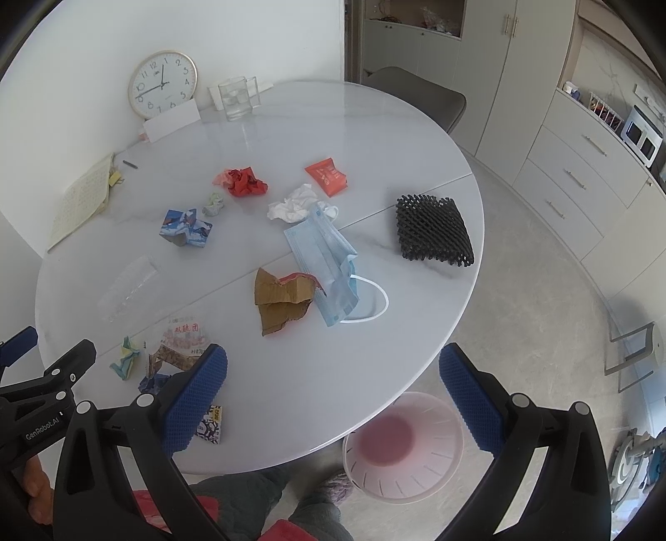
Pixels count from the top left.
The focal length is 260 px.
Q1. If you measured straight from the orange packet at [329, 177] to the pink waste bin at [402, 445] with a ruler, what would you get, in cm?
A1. roughly 69 centimeters

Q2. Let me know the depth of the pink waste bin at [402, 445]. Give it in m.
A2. roughly 0.58 meters

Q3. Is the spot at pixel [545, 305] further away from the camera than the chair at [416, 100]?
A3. yes

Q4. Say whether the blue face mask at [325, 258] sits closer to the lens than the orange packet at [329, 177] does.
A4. yes

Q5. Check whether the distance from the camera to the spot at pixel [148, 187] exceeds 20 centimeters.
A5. yes

